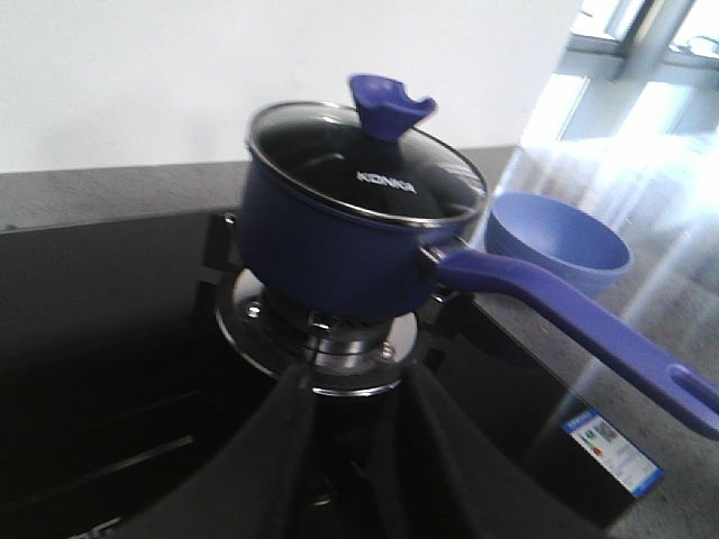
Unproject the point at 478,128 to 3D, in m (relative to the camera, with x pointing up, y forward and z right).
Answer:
(0.190, 0.889, 0.189)

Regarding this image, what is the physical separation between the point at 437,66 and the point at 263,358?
520 millimetres

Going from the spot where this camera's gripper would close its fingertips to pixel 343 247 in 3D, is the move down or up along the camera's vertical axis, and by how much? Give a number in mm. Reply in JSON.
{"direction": "up", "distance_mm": 33}

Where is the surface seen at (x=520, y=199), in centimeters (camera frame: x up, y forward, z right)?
(5.2, 60.4, 17.5)

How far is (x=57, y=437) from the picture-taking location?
0.308m

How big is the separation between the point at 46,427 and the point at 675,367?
319mm

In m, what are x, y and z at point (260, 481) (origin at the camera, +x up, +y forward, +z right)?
(-0.036, 0.085, -0.015)

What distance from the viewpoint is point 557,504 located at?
70 mm

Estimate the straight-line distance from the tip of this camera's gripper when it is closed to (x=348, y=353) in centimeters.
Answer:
27.7

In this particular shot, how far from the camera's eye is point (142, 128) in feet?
1.804

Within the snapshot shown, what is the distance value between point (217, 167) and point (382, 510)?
1.319ft

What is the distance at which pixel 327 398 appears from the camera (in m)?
0.367

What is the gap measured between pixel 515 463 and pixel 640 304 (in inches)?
23.74

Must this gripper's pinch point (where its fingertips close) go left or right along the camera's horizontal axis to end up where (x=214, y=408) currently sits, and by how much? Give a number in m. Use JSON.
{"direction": "left", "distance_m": 0.024}

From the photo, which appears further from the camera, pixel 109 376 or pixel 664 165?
pixel 664 165

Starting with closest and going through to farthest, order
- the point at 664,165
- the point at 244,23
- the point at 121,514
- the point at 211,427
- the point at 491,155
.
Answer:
the point at 121,514 < the point at 211,427 < the point at 244,23 < the point at 491,155 < the point at 664,165

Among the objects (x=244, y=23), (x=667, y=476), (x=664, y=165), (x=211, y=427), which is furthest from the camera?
(x=664, y=165)

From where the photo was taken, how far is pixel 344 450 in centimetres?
34.6

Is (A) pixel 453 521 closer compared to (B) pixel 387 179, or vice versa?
(A) pixel 453 521

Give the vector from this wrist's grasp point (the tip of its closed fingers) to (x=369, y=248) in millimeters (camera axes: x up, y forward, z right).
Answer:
(32, 202, 5)

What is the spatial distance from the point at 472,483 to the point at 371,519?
255 millimetres

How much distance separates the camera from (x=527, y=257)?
514 millimetres

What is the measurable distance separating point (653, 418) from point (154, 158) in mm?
525

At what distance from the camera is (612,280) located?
1.669 feet

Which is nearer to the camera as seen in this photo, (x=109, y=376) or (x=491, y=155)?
(x=109, y=376)

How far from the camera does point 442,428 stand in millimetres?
100

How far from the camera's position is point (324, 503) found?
314 millimetres
